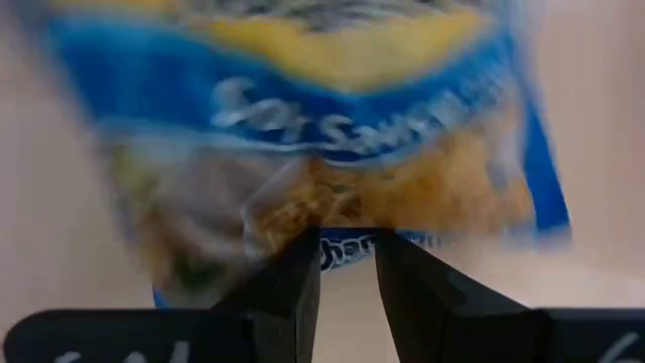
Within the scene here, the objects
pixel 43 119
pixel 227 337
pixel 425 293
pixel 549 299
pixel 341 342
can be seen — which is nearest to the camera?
pixel 227 337

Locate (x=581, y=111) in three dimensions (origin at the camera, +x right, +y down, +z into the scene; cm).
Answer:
(11.3, -3.1, 14.1)

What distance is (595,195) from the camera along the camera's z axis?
0.476ft

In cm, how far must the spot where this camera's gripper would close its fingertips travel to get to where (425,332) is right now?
4.4

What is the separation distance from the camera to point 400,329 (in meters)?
0.084

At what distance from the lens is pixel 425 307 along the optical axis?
0.069 metres

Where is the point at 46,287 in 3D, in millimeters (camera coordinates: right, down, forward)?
(-77, 29, 91)

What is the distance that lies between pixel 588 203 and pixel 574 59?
0.206ft

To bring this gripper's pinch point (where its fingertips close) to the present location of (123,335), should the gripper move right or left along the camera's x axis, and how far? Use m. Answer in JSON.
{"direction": "left", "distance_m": 0.032}

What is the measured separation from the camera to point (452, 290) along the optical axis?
0.212 ft

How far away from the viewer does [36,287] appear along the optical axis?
8.9 cm

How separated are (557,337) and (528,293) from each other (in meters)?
0.120

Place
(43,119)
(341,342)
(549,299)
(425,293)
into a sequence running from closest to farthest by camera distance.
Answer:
(425,293) < (43,119) < (341,342) < (549,299)

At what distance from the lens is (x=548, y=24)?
0.135m

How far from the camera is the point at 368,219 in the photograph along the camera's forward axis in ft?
0.355

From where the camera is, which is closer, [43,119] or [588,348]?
[588,348]

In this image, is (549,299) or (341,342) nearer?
(341,342)

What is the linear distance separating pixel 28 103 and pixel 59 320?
0.268 ft

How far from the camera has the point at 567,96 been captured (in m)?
0.139

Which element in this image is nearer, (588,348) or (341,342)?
(588,348)

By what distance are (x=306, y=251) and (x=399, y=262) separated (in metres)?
0.024

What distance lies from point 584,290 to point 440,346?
0.126 m

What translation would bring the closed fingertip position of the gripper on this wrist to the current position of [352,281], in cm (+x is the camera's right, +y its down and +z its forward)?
(0.0, 1.6, 0.6)

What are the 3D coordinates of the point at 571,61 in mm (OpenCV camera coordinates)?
(107, -52, 139)

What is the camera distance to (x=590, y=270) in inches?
5.73

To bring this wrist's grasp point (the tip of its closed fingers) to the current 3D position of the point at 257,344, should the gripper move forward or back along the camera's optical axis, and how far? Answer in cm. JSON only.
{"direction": "back", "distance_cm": 7.4}

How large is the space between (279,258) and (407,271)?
0.031 metres
